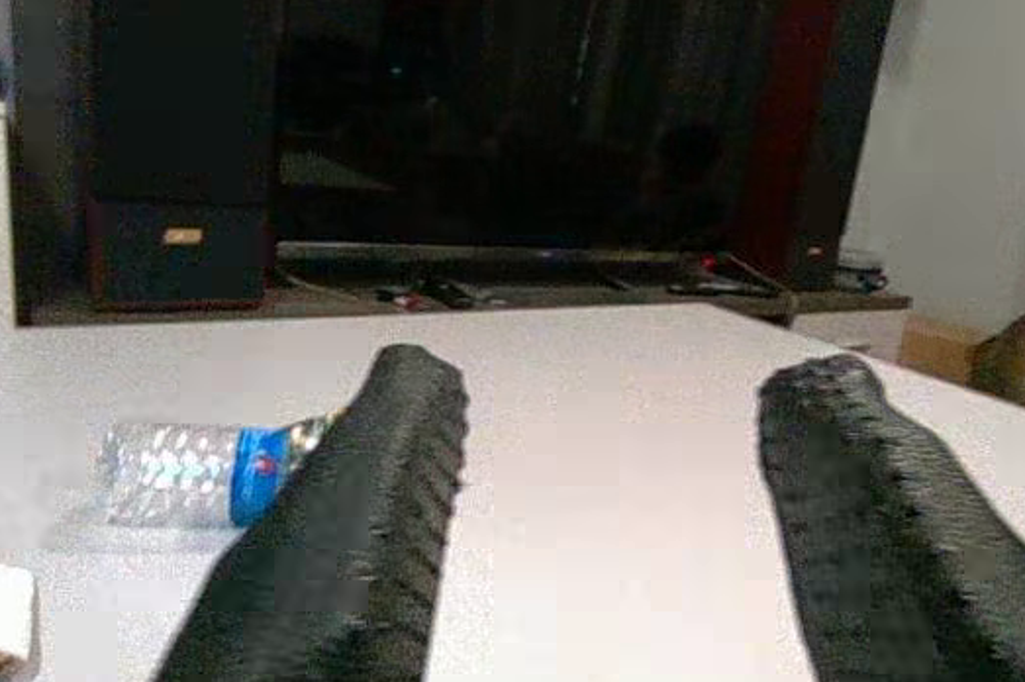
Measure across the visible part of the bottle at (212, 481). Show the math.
True size ≈ 5.0 cm
Edge pixels: (210, 426), (214, 528)
Size in the image = √((214 − 210)² + (528 − 426)²) = 102 px
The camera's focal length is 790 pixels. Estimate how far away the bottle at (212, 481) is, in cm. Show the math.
Depth = focal length × true size ÷ size in the image = 790 × 5.0 ÷ 102 = 38.7 cm
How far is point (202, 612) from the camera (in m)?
0.061
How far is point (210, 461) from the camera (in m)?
0.387
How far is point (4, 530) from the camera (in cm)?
36.9
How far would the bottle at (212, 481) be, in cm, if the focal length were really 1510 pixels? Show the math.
Depth = focal length × true size ÷ size in the image = 1510 × 5.0 ÷ 102 = 74.0 cm
